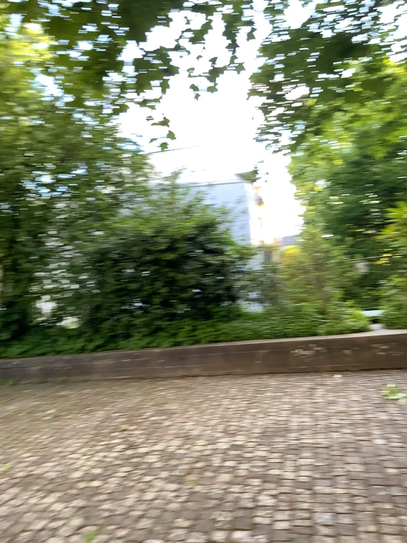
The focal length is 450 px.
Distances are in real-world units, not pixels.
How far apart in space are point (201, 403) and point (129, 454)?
134cm

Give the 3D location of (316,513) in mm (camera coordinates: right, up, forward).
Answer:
(591, -1291, 2361)

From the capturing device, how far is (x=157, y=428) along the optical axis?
3828mm

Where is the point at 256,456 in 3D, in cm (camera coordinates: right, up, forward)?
(37, -130, 310)

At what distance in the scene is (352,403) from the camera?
161 inches

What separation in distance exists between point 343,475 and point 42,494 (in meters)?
1.84

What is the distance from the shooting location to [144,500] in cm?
262

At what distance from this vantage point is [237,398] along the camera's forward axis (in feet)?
15.0

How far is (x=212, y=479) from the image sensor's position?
2.82 metres

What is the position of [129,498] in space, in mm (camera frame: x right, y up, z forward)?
(-430, -1366, 2656)

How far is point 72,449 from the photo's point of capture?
11.3ft

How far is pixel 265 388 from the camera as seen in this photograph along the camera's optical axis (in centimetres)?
496

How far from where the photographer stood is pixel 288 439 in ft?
11.0

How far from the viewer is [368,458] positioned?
2.92 m
